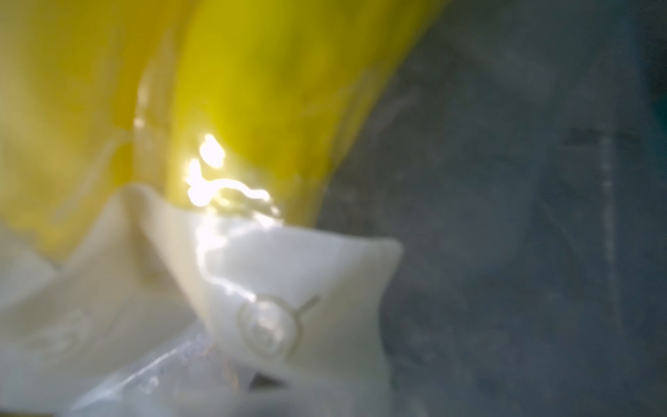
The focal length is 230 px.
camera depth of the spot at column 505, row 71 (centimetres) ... 8.1
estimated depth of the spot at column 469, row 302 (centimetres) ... 8.6
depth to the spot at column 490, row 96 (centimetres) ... 8.2
